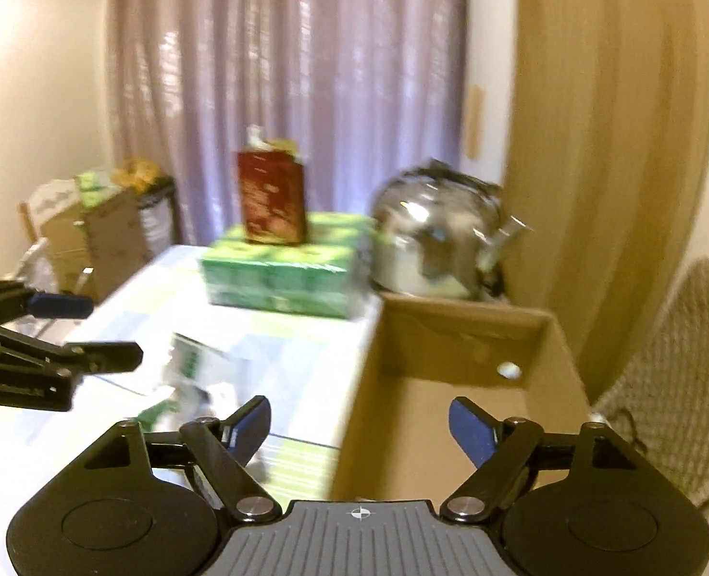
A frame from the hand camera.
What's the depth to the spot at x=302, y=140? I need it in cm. Approximately 143.5 centimeters.
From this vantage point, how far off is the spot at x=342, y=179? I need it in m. Approximately 1.524 meters.
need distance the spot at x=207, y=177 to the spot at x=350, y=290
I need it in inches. Approximately 51.5 inches.
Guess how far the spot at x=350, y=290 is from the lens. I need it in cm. Approximately 57.9 centimeters.
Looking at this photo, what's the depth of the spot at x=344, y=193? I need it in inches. Approximately 61.1 inches.
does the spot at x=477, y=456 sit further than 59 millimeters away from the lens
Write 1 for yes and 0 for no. 1
